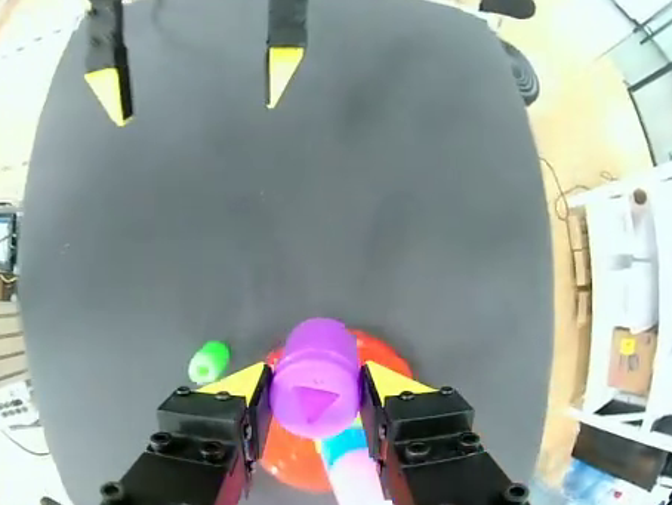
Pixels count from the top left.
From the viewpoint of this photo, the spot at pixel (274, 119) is 29.1 centimetres away.
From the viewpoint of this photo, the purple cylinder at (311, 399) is 8.5 centimetres away.
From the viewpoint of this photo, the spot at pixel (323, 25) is 31.1 centimetres away.
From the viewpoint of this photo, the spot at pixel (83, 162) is 25.4 centimetres away.
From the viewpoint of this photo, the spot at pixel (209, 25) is 28.9 centimetres away.
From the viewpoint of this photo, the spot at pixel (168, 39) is 28.0 centimetres away.
